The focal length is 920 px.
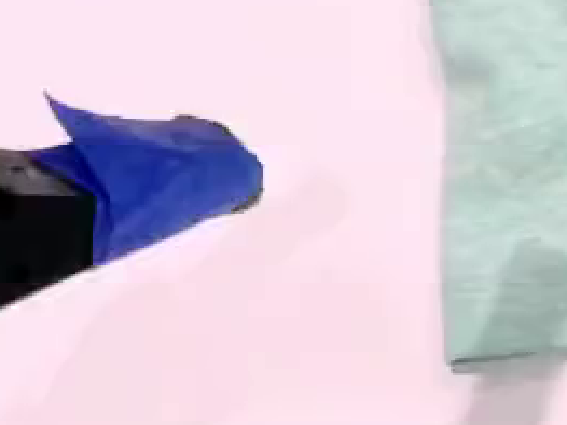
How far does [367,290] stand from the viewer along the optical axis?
0.187 metres

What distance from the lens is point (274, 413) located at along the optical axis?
19.5 cm

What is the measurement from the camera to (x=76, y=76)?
27.3 cm

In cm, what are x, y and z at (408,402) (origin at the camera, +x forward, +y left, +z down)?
(17.5, -2.4, 3.9)

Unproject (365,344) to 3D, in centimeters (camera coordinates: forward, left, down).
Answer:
(18.5, -1.6, 2.9)

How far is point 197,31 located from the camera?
24.4 cm

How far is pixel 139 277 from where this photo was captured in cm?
23.2

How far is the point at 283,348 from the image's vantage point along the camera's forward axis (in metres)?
0.197

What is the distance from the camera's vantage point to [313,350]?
0.192 m

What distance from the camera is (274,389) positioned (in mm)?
196

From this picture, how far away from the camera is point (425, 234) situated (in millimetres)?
181

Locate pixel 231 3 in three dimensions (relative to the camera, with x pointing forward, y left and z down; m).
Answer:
(0.238, 0.013, -0.059)

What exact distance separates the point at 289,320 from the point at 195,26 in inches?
3.77

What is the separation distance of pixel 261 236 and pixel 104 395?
6.1 centimetres
